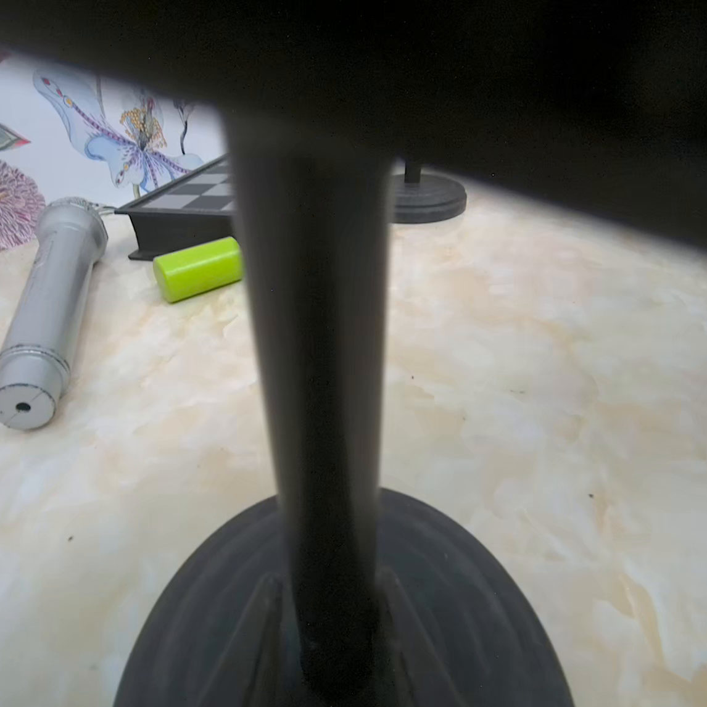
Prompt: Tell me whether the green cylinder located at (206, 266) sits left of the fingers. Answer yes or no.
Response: yes

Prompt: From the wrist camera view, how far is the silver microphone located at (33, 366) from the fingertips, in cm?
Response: 18.1 centimeters

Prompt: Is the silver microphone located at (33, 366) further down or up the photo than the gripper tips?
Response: up

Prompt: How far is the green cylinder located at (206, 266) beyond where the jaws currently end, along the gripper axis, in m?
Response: 0.229 meters

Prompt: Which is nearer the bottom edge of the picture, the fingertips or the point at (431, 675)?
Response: the point at (431, 675)

